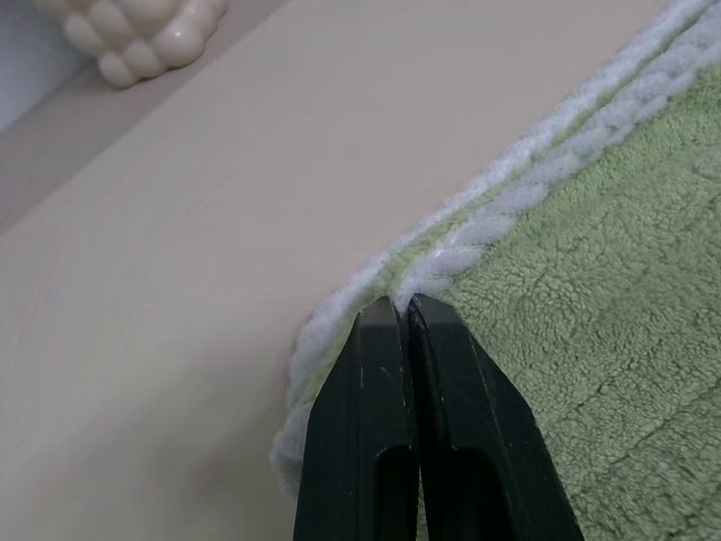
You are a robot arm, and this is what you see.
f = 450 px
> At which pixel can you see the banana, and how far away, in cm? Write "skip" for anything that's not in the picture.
skip
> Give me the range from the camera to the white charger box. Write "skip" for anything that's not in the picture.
skip
